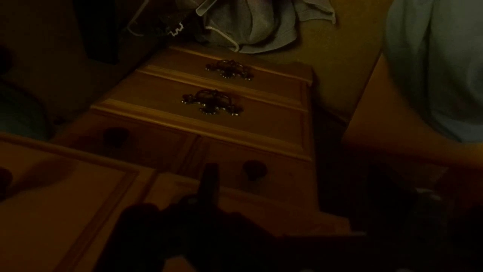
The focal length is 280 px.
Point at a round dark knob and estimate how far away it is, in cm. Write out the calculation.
Position in the image: (255, 169)
Endpoints: (250, 160), (259, 178)
Span in pixels = √((259 − 250)² + (178 − 160)²) = 20 px
Real span ≈ 2.6 cm
Depth = focal length × real span / span in pixels = 280 × 2.6 / 20 = 36.4 cm
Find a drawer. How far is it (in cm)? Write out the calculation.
Position in the image: (146, 144)
Endpoints: (69, 126), (186, 154)
Span in pixels = √((186 − 69)² + (154 − 126)²) = 120 px
Real span ≈ 16.7 cm
Depth = focal length × real span / span in pixels = 280 × 16.7 / 120 = 39.0 cm
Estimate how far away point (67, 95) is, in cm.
90.7
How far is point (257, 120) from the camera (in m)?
0.475
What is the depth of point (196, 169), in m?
0.364
